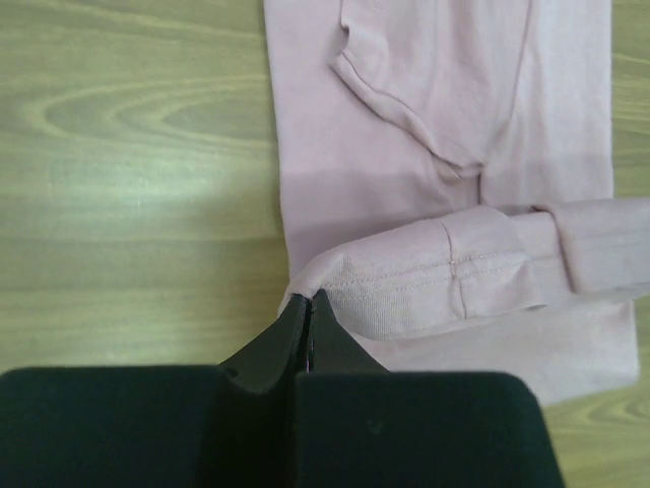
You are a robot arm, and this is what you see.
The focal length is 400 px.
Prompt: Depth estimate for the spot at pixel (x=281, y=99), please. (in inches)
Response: 8.8 inches

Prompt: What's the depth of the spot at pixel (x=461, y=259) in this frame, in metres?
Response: 0.184 metres

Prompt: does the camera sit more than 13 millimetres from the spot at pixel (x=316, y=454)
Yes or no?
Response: yes

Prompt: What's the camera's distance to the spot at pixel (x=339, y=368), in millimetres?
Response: 77 millimetres

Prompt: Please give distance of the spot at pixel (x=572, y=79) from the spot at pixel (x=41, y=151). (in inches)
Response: 12.8 inches

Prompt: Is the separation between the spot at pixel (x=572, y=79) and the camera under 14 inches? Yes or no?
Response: yes

